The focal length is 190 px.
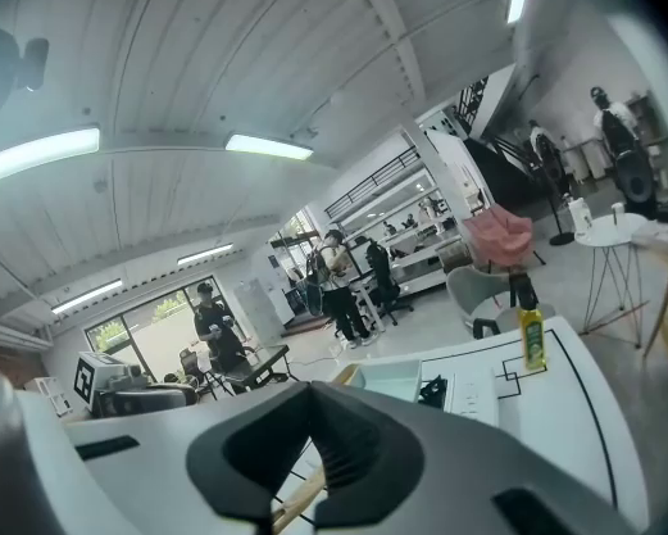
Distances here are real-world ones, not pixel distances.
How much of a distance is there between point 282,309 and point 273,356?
3321 mm

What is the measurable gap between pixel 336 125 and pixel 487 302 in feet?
9.243

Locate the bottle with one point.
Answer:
(532, 335)

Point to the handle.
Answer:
(294, 495)

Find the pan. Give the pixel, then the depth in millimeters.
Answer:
(390,379), 377 millimeters

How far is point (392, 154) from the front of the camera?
23.109ft

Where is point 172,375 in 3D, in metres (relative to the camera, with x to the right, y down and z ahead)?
(-3.393, 2.254, 2.880)

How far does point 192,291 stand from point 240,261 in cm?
143.9

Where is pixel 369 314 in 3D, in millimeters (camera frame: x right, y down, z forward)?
(539, 693, 2797)

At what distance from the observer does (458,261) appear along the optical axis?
96.17 inches

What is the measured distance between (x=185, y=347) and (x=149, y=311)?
3.908 ft

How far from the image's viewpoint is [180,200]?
1.984 meters

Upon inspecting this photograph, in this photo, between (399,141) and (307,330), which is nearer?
(307,330)

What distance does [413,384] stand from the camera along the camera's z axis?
0.333 metres

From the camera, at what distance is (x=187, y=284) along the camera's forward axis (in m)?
3.800

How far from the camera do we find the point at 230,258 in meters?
4.556

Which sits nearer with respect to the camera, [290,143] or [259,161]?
[290,143]

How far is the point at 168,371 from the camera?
298.5 centimetres

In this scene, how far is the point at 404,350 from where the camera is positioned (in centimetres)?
185.6

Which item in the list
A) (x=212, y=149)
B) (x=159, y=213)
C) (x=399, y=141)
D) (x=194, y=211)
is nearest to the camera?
(x=212, y=149)

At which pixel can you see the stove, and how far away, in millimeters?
(473, 394), 266 millimeters
